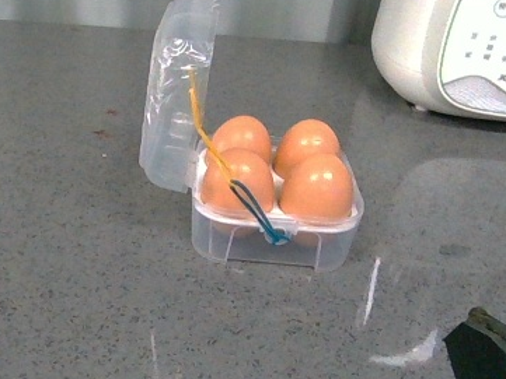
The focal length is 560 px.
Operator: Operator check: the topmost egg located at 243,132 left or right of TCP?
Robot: The answer is right.
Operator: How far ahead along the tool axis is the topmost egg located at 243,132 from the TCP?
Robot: The topmost egg located at 243,132: 25.2 centimeters.
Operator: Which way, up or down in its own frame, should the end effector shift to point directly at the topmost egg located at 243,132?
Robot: Move down.
